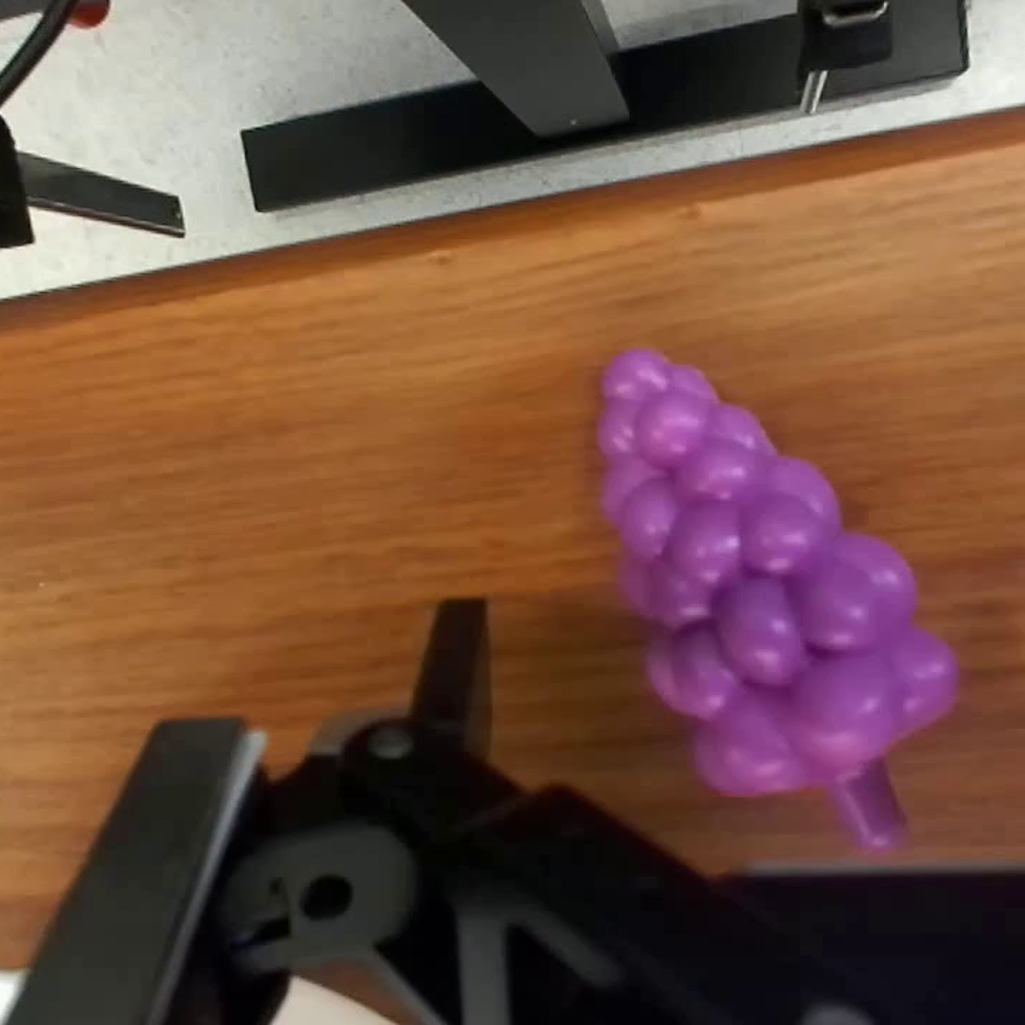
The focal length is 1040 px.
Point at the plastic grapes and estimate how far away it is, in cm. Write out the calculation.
Position in the image: (760, 614)
Edges: (631, 351), (897, 842)
Size in the image = √((897 − 631)² + (842 − 351)²) = 558 px
Physical size ≈ 8.6 cm
Depth = focal length × physical size ÷ size in the image = 1040 × 8.6 ÷ 558 = 16.0 cm
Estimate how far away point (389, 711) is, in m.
0.131
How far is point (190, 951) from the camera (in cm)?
8.5
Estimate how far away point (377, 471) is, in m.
0.181
